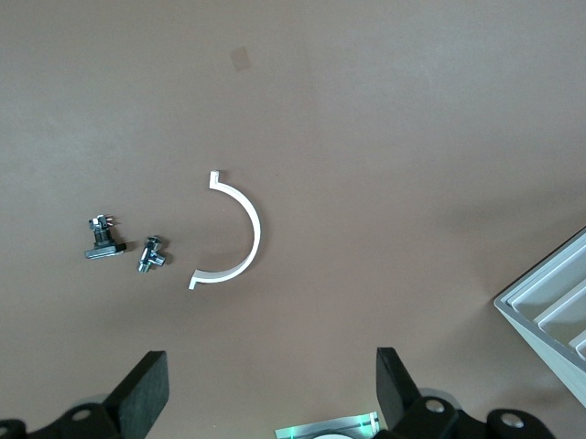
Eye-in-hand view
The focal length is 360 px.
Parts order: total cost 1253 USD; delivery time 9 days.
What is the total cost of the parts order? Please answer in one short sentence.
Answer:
The total cost of the parts order is 1253 USD.
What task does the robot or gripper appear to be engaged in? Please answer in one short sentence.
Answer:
It appears to be preparing to pick up small parts from a flat surface, possibly to sort them.
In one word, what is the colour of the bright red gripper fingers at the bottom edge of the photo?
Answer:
Black
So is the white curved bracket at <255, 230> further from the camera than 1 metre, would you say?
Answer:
No.
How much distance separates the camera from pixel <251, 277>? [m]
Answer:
0.582
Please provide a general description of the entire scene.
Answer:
The photo shows a plain, greyish-beige surface on which a white C-shaped piece and two small dark fittings with metallic parts are lying. A pale compartmented tray is partly visible at the right edge, and a light-coloured object with greenish highlights is partly visible at the bottom. Two black gripper fingers extend into view from the lower edge.
